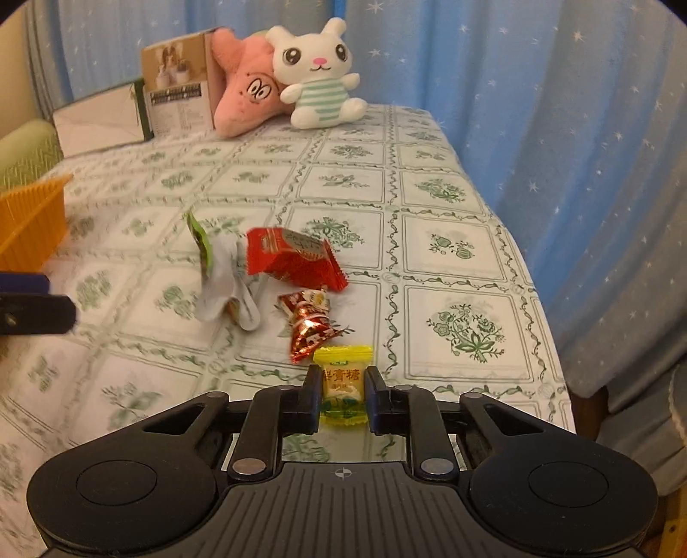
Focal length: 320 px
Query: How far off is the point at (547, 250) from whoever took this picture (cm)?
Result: 68.9 cm
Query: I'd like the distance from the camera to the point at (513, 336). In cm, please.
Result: 19.4 cm
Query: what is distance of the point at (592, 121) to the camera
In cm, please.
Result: 42.4 cm
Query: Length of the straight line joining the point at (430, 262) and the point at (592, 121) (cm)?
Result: 57.5 cm
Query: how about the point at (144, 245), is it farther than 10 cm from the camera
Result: yes
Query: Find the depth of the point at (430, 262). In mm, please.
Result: 243 mm
